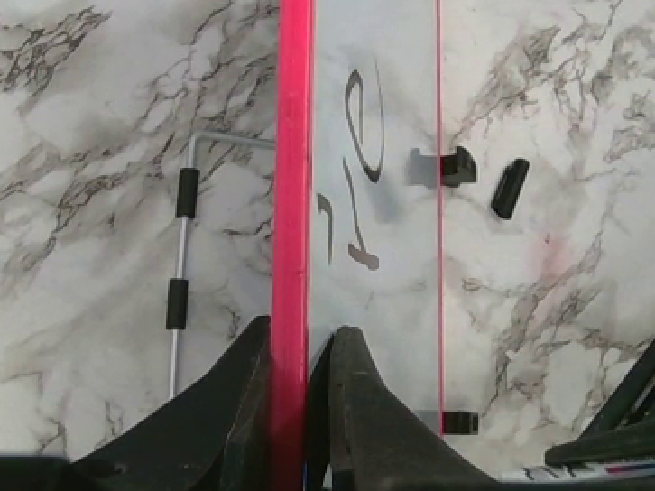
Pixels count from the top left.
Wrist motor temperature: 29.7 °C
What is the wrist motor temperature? 29.7 °C
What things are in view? Gripper fingers, clear pink-edged panel, black pieces, bent metal rod, marbled surface
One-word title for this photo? Workspace
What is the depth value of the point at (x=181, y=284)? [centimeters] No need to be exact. 37
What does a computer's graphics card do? It processes and renders images so they can be shown on a display.
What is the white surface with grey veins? It is a marble-patterned surface, like a countertop or tabletop.
